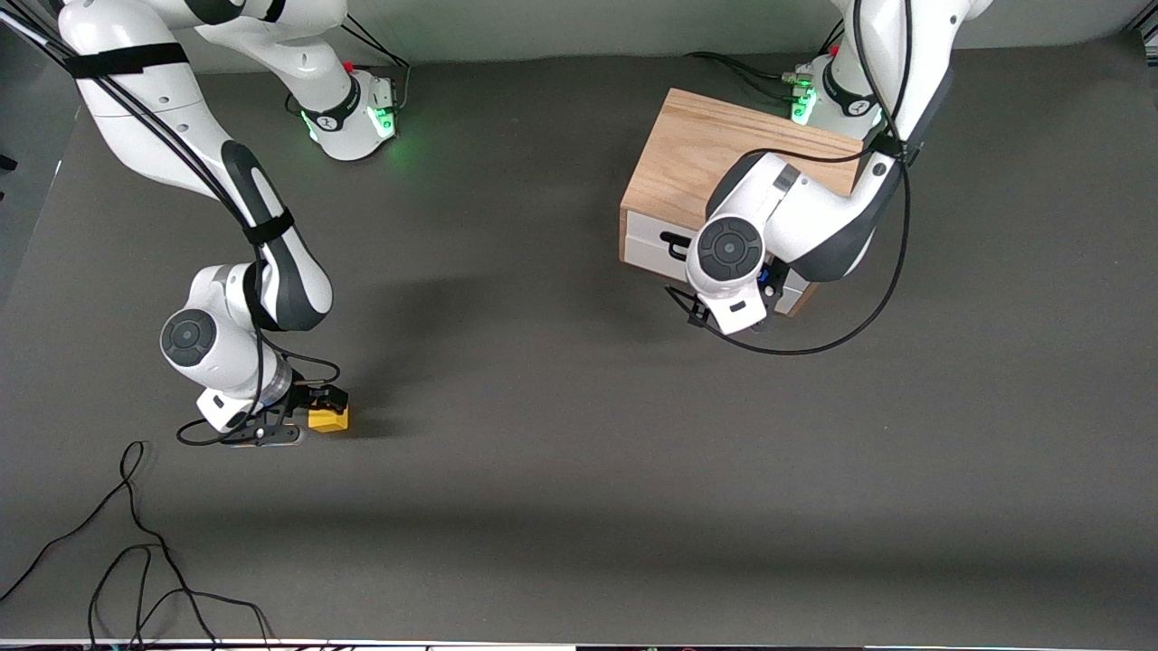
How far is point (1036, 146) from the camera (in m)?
1.211
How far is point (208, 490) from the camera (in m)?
1.031
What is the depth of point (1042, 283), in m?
1.101
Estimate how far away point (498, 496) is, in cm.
101.4
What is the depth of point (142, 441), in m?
1.071
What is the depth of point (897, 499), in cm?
97.8
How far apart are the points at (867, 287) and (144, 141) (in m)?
1.130
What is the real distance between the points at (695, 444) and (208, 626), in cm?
85.4
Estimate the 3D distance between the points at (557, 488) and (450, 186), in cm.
65.5
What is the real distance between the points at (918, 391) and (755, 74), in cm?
73.5
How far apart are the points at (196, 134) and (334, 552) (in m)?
0.679
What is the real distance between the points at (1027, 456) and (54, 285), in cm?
185.8
